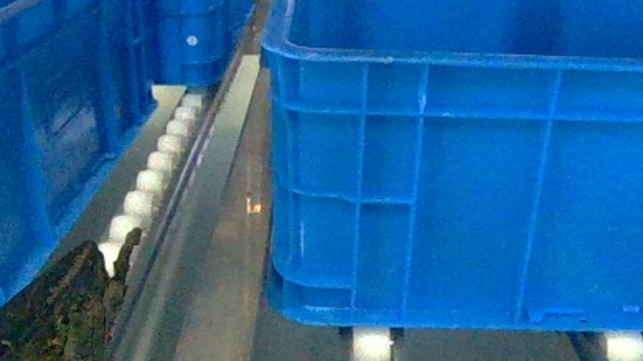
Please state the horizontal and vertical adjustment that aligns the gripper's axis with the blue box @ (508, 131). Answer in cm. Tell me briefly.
You'd move 7.4 cm right and 9.8 cm down.
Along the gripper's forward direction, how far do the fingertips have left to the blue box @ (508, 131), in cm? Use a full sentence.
The fingertips would come level with the blue box @ (508, 131) after a forward move of 19.9 cm.
